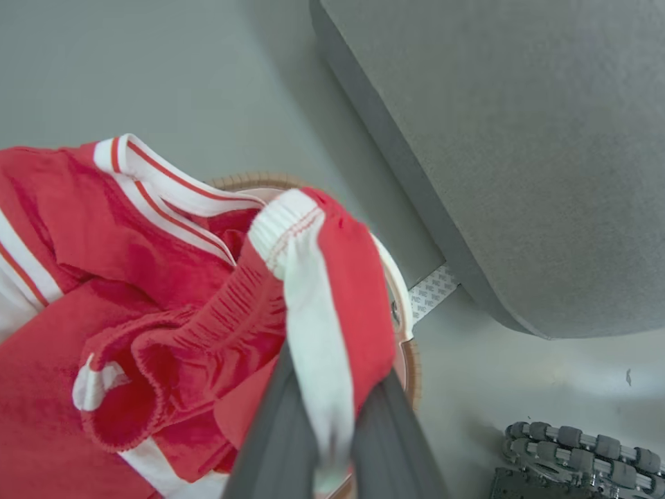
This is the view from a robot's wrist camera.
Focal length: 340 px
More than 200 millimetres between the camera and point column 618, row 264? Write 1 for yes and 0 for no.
1
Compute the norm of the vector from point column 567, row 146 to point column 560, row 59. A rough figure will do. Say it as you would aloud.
Sixty-seven millimetres.
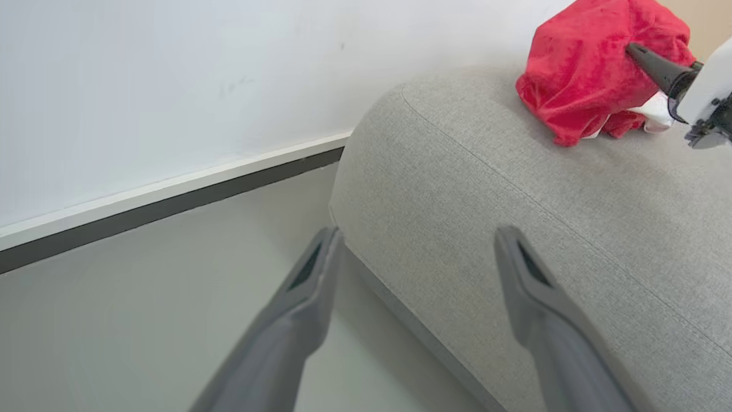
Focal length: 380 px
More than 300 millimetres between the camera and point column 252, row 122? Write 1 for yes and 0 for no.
1
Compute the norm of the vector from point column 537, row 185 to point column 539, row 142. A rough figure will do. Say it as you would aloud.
Fifty-nine millimetres.
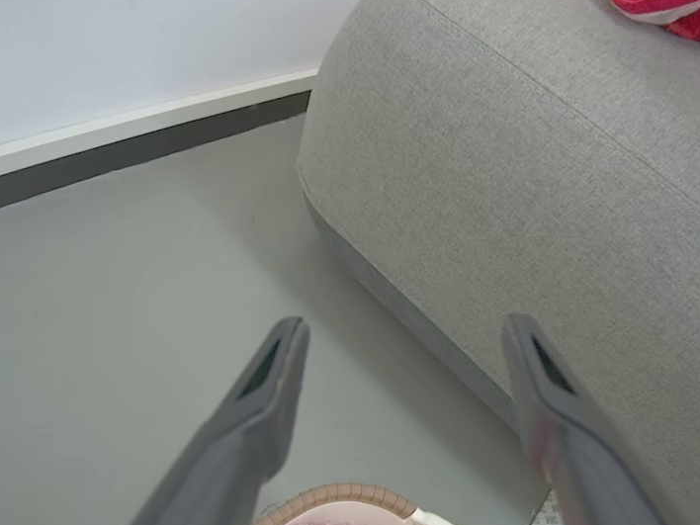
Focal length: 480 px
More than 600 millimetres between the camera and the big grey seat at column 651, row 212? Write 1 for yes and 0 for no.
0
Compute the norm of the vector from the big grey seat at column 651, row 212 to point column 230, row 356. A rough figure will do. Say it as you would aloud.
Three hundred ninety-four millimetres.
